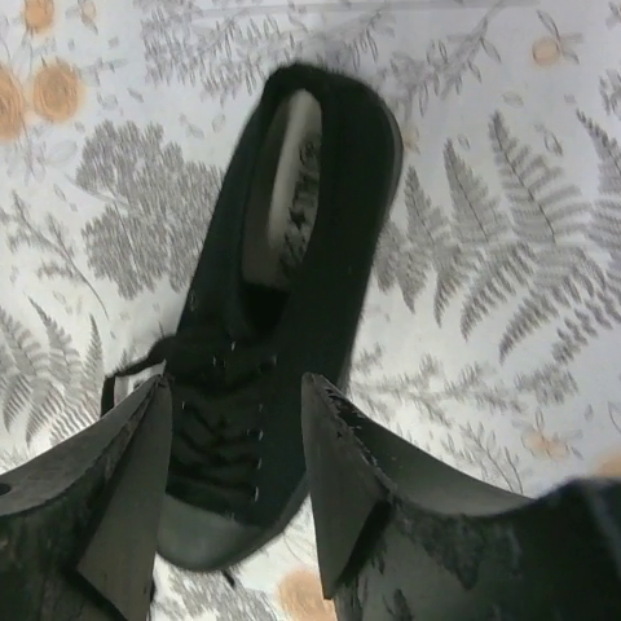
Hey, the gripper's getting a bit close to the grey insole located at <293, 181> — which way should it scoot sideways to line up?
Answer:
right
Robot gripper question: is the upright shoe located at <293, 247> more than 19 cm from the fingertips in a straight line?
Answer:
no
